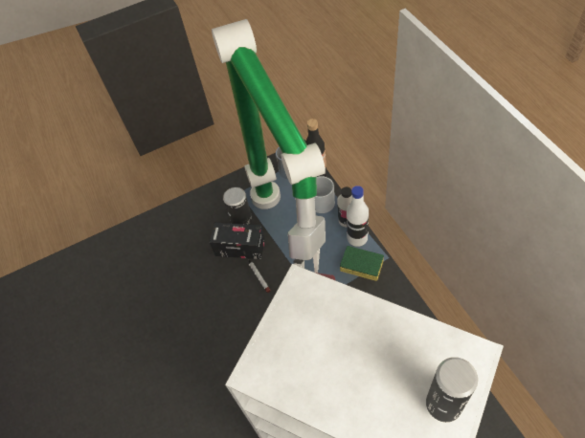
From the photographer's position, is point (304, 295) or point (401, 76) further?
point (401, 76)

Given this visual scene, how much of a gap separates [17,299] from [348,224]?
977mm

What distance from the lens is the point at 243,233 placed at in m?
1.569

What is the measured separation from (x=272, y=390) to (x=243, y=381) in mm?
48

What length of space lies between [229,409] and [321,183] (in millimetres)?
699

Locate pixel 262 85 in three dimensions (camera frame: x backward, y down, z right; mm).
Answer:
(-1134, -273, -60)

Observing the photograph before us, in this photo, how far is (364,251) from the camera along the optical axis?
155.1cm

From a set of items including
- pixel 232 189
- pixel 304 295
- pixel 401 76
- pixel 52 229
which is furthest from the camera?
pixel 52 229

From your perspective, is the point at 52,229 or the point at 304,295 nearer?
the point at 304,295

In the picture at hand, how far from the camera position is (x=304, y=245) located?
118.7 cm

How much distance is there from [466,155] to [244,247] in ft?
2.359

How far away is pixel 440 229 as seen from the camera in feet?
6.736

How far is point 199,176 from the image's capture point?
8.848ft

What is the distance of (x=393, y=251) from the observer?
92.84 inches

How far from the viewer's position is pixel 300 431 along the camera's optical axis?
0.940 m

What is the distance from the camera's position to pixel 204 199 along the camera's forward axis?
68.94 inches

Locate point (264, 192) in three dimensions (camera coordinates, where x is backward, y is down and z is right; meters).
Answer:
(-1.663, -0.079, -0.083)

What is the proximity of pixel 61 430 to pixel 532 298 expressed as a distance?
1369 mm

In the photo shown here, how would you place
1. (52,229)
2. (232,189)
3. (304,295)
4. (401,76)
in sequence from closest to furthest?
(304,295)
(232,189)
(401,76)
(52,229)

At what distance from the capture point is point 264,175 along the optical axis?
62.79 inches

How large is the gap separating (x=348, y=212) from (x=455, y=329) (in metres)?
0.651

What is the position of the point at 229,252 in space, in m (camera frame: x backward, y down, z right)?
(-1.601, 0.098, -0.182)
